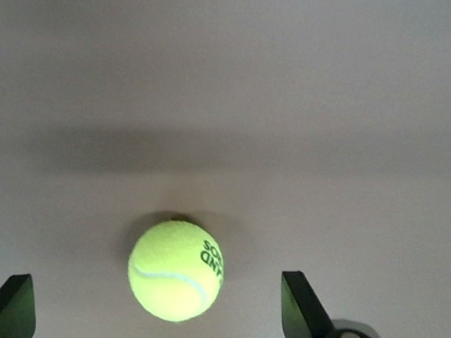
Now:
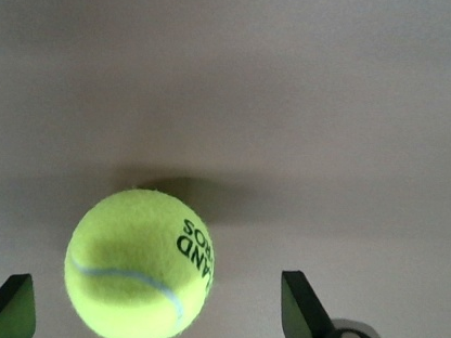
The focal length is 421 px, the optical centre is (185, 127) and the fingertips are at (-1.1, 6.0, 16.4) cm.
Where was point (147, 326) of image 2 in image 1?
[183, 308]
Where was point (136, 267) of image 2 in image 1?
[176, 271]
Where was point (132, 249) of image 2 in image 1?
[174, 261]
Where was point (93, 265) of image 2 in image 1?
[150, 271]
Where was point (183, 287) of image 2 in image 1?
[205, 283]
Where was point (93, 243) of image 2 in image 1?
[149, 257]
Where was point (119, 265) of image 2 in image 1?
[166, 271]
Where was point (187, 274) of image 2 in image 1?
[207, 275]
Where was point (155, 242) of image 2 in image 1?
[187, 256]
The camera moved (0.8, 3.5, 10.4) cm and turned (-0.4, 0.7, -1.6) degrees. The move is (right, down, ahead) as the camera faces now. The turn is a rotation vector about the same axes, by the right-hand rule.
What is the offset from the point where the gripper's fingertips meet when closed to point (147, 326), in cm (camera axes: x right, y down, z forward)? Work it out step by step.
In image 1: (183, 308)
Lens distortion: small
With the camera's turn undone = (183, 308) rotated by (0.4, -0.7, 1.6) degrees = (173, 304)
Shift in x = 173 - 147 = 26 px
Pixels from centre = 173 - 185 = -12 px
Depth = (focal length · move right - pixels from centre · move ahead) / shift = (421 · 0.8 - (-12) · 10.4) / 26 = (336.8 - (-124.8)) / 26 = 461.6 / 26 = 17.8 cm
Right of the camera = (x - centre x) · depth / focal length = (147 - 185) · 17.8 / 421 = -1.6 cm
Down from the camera = (y - centre y) · depth / focal length = (326 - 127) · 17.8 / 421 = 8.4 cm
From the fingertips = (right, down, depth) - fingertips = (-1.6, 8.4, 17.8) - (-1.1, 6.0, 16.4) = (-0.5, 2.4, 1.4) cm
Would the fingertips close on that exact spot? no
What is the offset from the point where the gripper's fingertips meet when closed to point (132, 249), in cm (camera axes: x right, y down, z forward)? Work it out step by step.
In image 1: (174, 261)
Lens distortion: small
With the camera's turn undone = (174, 261) rotated by (0.4, -0.7, 1.6) degrees = (165, 257)
Shift in x = 165 - 132 = 33 px
Pixels from centre = 165 - 185 = -20 px
Depth = (focal length · move right - pixels from centre · move ahead) / shift = (421 · 0.8 - (-20) · 10.4) / 33 = (336.8 - (-208)) / 33 = 544.8 / 33 = 16.5 cm
Right of the camera = (x - centre x) · depth / focal length = (132 - 185) · 16.5 / 421 = -2.1 cm
Down from the camera = (y - centre y) · depth / focal length = (249 - 127) · 16.5 / 421 = 4.8 cm
From the fingertips = (right, down, depth) - fingertips = (-2.1, 4.8, 16.5) - (-1.1, 6.0, 16.4) = (-1.0, -1.2, 0.1) cm
Would the fingertips close on that exact spot? maybe
